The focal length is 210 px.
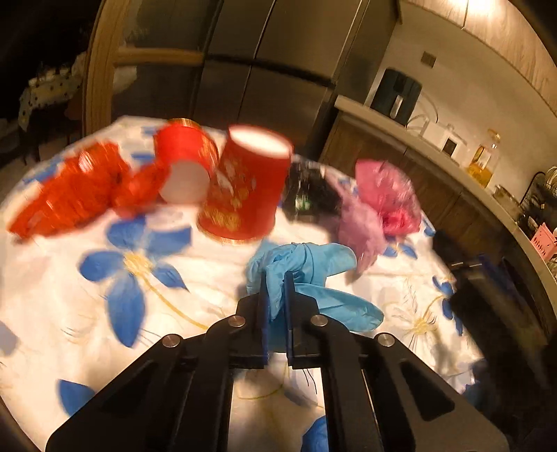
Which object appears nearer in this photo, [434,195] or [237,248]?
[237,248]

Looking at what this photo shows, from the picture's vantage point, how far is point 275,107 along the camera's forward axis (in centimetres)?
76.4

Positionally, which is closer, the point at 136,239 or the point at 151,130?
the point at 136,239

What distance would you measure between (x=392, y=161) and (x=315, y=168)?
65.9 cm

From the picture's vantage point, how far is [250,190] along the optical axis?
0.500 ft

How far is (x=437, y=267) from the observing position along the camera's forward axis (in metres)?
0.281

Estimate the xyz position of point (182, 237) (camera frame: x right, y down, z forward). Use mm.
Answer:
(-77, 9, 163)

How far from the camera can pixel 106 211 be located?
0.464 feet

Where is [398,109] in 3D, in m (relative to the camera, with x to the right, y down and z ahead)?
(0.602, -0.587, 0.823)

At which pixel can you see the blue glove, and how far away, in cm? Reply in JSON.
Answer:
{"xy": [306, 274], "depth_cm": 13.0}

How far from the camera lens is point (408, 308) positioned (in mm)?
177

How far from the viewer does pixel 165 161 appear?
15.8 cm

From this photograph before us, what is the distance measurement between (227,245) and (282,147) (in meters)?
0.090

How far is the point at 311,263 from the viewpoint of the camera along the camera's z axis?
133 mm

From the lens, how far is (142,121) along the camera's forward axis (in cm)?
34.8

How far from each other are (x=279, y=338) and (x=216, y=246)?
3.78 inches

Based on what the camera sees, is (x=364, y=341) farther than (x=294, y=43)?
No

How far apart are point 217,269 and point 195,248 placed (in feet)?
0.084

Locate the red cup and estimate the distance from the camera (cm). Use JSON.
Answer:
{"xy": [245, 184], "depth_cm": 14.8}
